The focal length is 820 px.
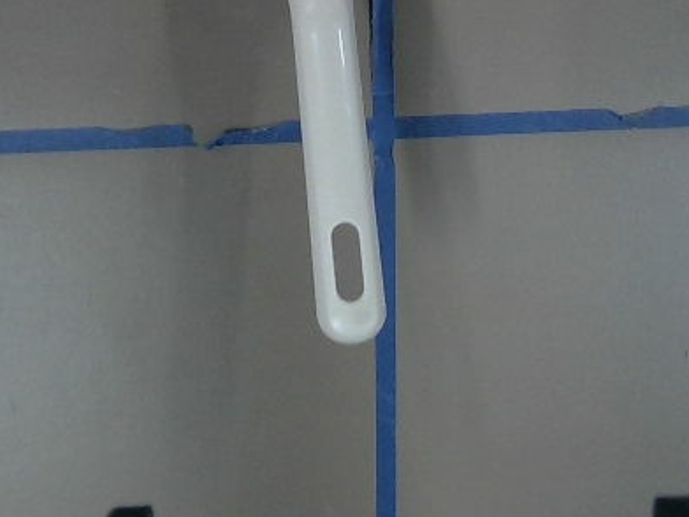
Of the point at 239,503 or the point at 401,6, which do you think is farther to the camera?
the point at 239,503

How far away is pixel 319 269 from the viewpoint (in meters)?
0.288

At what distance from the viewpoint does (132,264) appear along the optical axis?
1.203 feet

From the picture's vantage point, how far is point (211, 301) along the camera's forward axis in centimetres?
37.5

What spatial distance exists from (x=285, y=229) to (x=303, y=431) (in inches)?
3.96

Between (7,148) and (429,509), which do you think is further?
(429,509)

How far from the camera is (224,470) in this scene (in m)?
0.398

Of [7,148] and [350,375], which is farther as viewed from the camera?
[350,375]

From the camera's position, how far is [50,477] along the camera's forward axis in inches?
15.35

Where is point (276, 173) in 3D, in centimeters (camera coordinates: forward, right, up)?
(36.2, -3.0, 3.8)

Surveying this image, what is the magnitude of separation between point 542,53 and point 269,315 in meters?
0.171

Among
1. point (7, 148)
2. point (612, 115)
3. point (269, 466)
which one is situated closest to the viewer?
point (7, 148)

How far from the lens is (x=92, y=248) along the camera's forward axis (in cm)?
36.3

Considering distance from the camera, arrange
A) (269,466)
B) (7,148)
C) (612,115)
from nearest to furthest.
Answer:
(7,148) < (612,115) < (269,466)

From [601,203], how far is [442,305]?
8.8cm

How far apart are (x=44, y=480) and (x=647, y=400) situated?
0.296 m

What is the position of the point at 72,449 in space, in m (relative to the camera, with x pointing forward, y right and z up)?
(0.387, -0.128, -0.090)

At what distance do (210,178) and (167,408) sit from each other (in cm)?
11.2

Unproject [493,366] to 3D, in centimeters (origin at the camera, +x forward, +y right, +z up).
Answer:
(39.8, 7.2, -5.2)

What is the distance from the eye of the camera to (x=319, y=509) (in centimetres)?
40.9

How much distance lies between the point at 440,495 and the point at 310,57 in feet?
0.778

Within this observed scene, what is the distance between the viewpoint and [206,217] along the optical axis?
36.5 cm

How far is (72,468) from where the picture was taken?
390mm
